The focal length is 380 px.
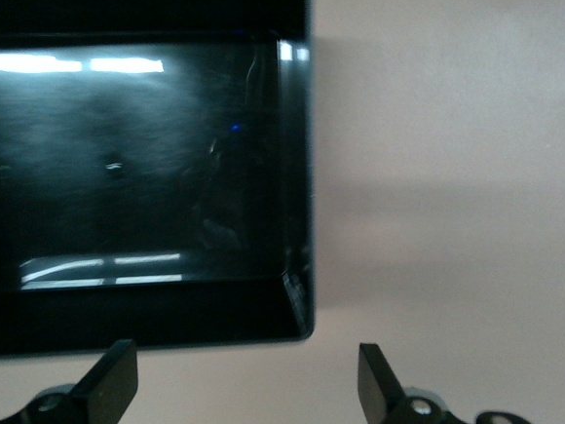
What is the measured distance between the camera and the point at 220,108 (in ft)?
1.11

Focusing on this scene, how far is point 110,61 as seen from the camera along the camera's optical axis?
32.2cm

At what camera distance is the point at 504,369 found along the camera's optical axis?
1.423 feet

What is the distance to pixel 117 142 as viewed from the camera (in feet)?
1.11

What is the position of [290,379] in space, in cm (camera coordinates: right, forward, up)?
(0.9, 41.3, -18.5)

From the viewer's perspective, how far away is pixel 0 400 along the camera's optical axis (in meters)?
0.39

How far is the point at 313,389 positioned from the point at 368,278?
0.14 meters

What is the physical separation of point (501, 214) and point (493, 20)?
18.5 centimetres

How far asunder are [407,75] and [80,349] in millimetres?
355

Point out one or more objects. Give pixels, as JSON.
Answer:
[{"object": "glossy box", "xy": [293, 174]}]

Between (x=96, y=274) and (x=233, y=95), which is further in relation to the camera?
(x=96, y=274)

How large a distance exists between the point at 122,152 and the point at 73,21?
109 mm

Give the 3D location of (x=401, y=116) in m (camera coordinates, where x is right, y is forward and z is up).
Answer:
(0.112, 0.355, 0.090)

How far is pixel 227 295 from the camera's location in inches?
13.66

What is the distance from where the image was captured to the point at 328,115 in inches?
13.77

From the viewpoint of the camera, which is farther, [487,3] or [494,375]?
[494,375]

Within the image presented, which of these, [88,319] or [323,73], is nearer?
[88,319]

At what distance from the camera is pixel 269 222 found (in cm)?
36.6
